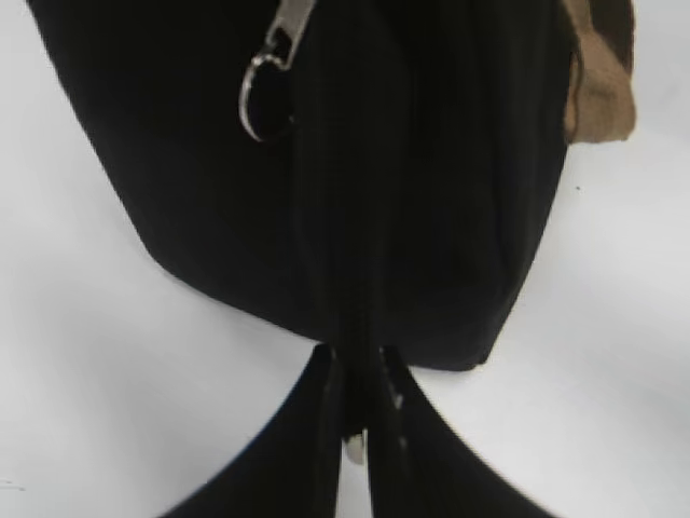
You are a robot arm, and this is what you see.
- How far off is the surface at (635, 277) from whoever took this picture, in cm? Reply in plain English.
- The depth is 21.8 centimetres.
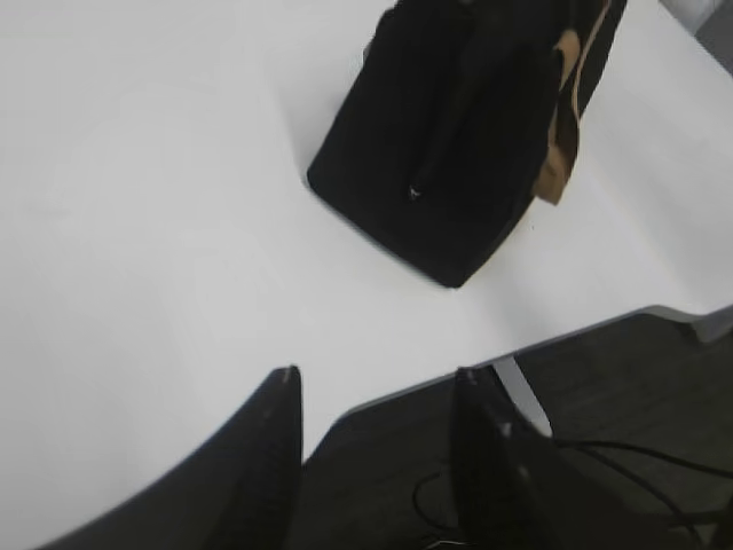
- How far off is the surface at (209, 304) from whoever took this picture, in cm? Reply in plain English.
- The depth is 33.7 centimetres.
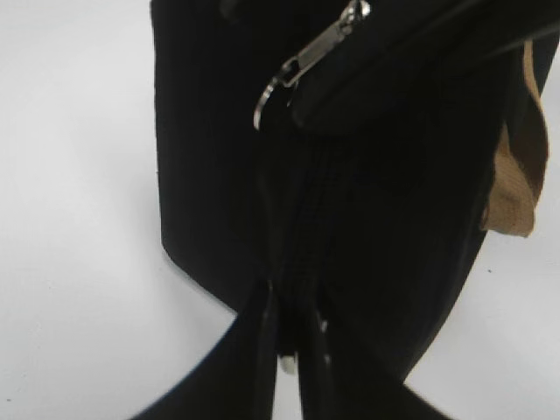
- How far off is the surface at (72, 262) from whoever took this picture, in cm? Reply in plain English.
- The depth is 23.5 centimetres.
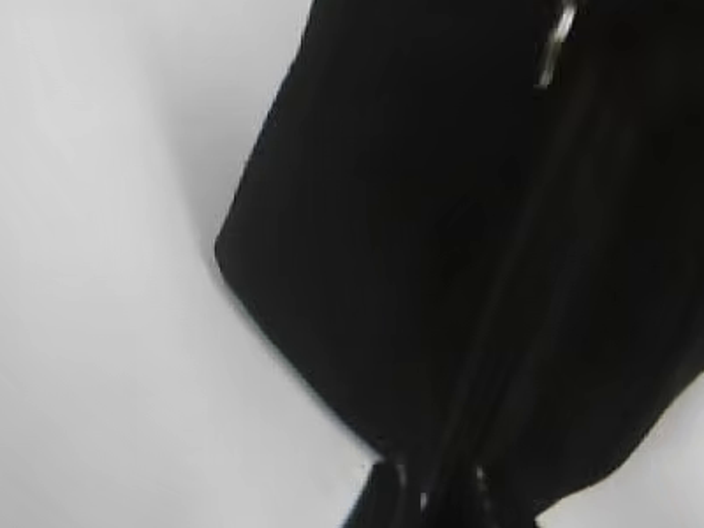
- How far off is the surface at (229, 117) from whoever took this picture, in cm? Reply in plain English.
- The depth is 35.0 centimetres.
